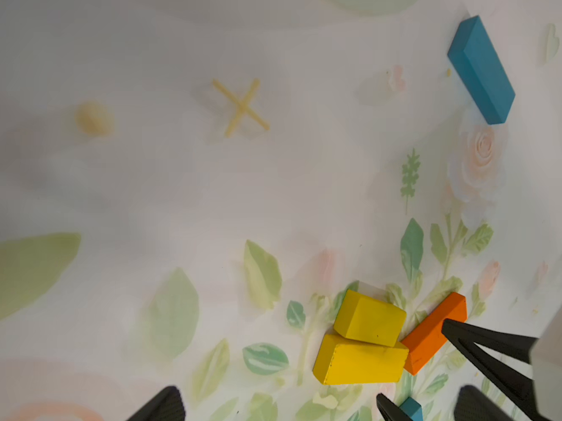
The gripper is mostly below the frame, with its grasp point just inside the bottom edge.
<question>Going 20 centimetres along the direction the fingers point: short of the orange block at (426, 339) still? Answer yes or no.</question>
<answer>no</answer>
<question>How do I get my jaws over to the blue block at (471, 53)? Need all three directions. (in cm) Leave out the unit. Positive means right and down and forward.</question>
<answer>11.6, -11.1, 19.9</answer>
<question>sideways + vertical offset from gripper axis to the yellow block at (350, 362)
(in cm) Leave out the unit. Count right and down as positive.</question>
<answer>1.9, 8.0</answer>
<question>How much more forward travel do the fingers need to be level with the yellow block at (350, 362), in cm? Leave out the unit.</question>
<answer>8.7</answer>
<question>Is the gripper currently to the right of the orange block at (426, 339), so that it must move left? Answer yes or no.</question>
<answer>no</answer>
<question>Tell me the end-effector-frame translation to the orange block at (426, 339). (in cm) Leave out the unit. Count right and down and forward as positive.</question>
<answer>9.4, 10.4, 13.3</answer>
